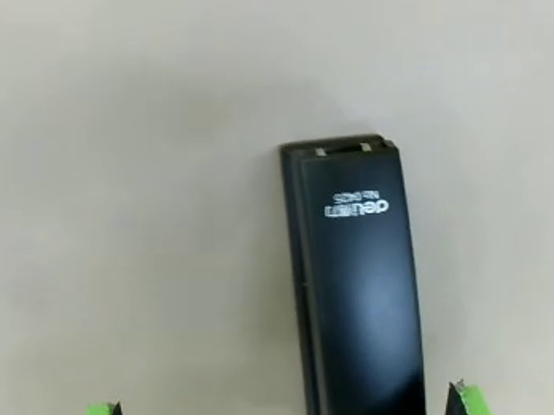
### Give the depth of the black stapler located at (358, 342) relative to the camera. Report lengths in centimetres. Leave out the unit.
14.8

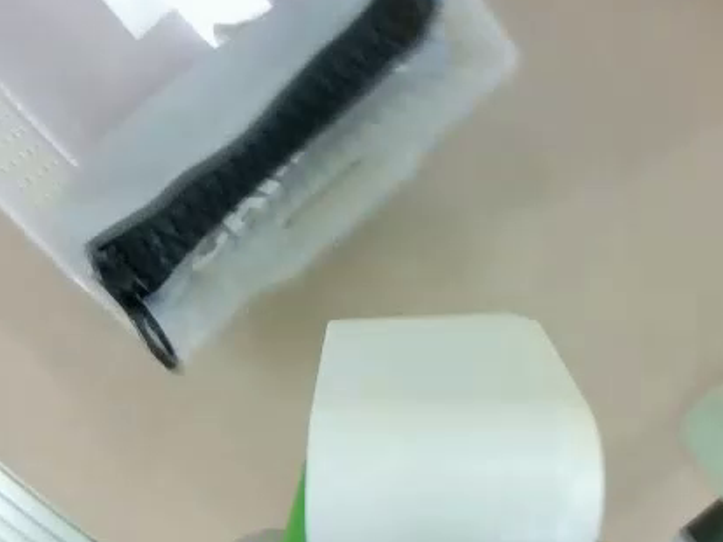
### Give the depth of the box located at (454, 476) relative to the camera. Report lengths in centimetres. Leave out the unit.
8.6

